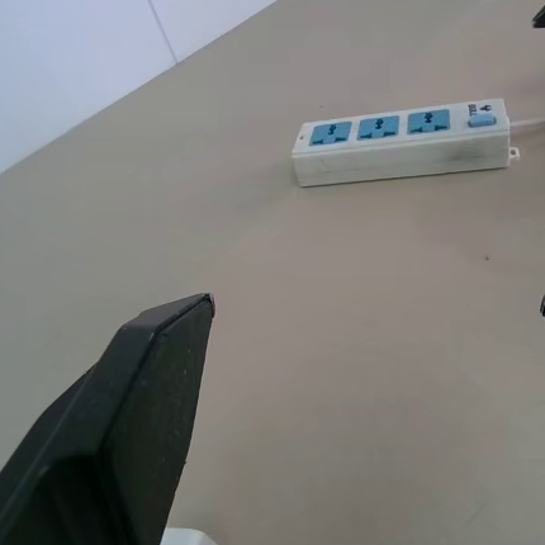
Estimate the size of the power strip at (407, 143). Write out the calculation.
Real size ~ 16.9 cm
Endpoints: (293, 157), (508, 132)
Size in the image = sqrt((508 - 293)**2 + (157 - 132)**2) = 216 px
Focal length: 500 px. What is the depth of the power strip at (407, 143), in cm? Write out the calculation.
Depth = focal length * real size / size in the image = 500 * 16.9 / 216 = 39.1 cm
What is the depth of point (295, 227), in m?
0.40
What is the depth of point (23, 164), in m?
0.62
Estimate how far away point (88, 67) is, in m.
0.66
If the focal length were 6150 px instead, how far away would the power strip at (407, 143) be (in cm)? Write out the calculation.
Depth = focal length * real size / size in the image = 6150 * 16.9 / 216 = 481.2 cm
